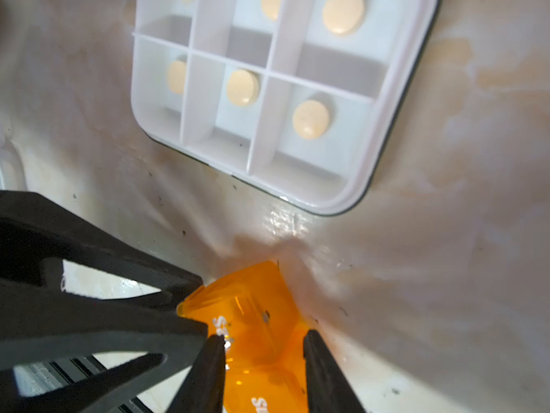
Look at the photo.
greater camera distance (the surface at <274, 97>, the surface at <181, 222>) ... The surface at <181, 222>
spatial distance the surface at <181, 222> to the surface at <470, 363> ... 4.9 inches
the surface at <539, 333> distance from the surface at <274, 97> ... 4.0 inches
the surface at <539, 333> camera depth ... 3.3 inches
